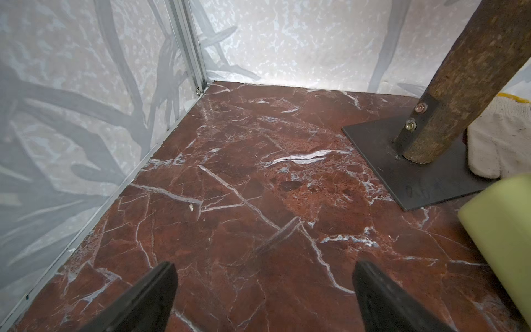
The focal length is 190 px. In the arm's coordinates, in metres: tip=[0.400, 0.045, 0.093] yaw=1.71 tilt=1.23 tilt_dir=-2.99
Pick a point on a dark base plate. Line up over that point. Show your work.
Dark base plate: pixel (419, 186)
Where the gripper would land: (267, 303)
Error right in the picture ≈ 0.182 m
Error up in the picture ≈ 0.107 m
Picture right, in the arm's axes = (cos(yaw), sin(yaw)) = (cos(1.71), sin(1.71)) = (-0.139, 0.990)
Picture up, in the arm's axes = (-sin(yaw), cos(yaw)) = (-0.990, -0.139)
Move = error right × picture right + error up × picture up = 0.182 × (-0.139, 0.990) + 0.107 × (-0.990, -0.139) = (-0.131, 0.165) m
New position = tip + move = (0.400, 0.045) + (-0.131, 0.165) = (0.269, 0.210) m
Distance to move = √((-0.131)² + 0.165²) = 0.211 m
Already lined up (within 0.02 m)? 0.211 ≥ 0.02, so no
